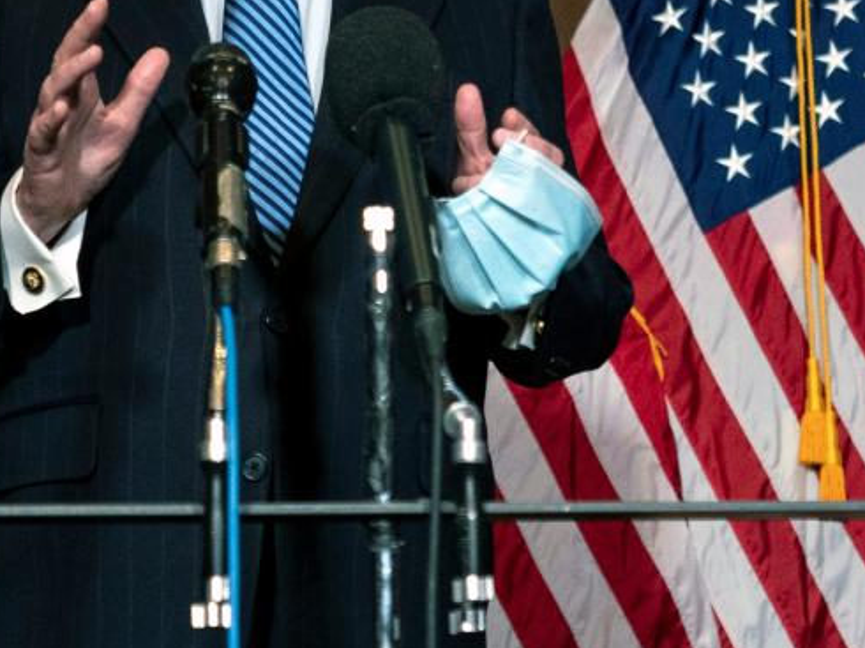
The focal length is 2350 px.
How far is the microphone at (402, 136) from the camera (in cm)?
185.1
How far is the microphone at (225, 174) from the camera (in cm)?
180.9
